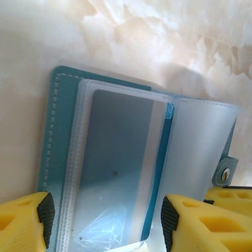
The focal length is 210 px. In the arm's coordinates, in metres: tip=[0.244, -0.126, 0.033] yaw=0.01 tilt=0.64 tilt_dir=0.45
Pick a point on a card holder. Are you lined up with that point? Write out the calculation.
Card holder: at (61, 131)
Where the gripper would land, going straight down: (95, 193)
Gap right in the picture ~ -0.016 m
Gap up in the picture ~ 0.033 m
Picture right, in the arm's axes = (cos(yaw), sin(yaw)) = (cos(0.01), sin(0.01)) = (1.000, 0.010)
Picture up, in the arm's axes = (-sin(yaw), cos(yaw)) = (-0.010, 1.000)
Move = gap right * picture right + gap up * picture up = -0.016 * (1.000, 0.010) + 0.033 * (-0.010, 1.000) = (-0.016, 0.033) m
Target = tip + move = (0.244, -0.126) + (-0.016, 0.033) = (0.228, -0.093) m
Length of the move = sqrt((-0.016)**2 + 0.033**2) = 0.037 m
Lined up (within 0.02 m)? 0.037 >= 0.02, so no
